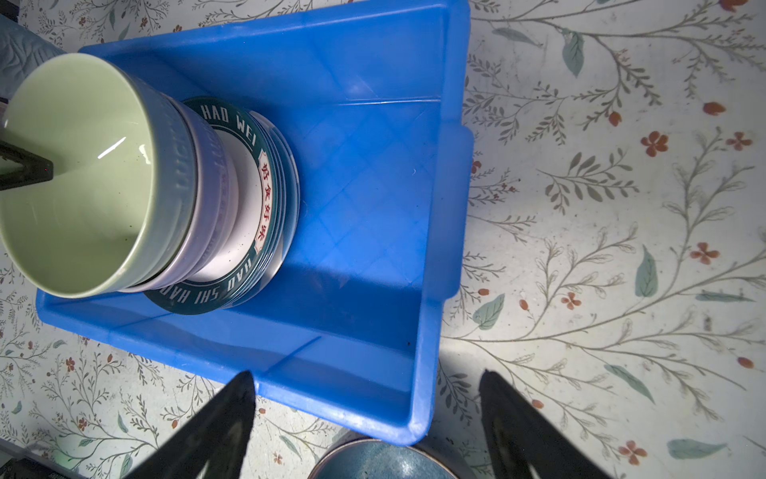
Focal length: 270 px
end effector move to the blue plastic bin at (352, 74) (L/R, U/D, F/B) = left by 1cm, up by 10cm and forward by 20cm
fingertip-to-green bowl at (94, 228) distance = 27cm
